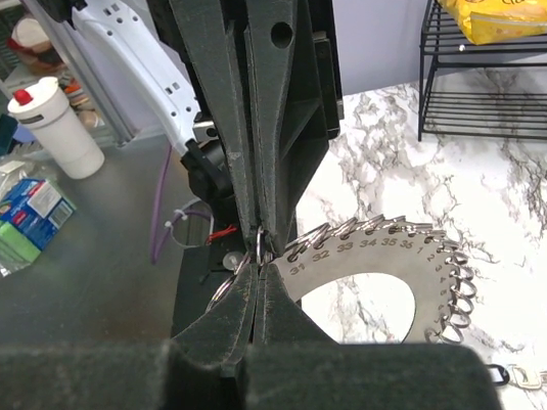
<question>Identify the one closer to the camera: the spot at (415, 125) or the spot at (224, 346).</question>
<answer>The spot at (224, 346).</answer>
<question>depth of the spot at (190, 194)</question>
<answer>65.2 centimeters.</answer>
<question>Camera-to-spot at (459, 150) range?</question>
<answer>57.7 centimeters.</answer>
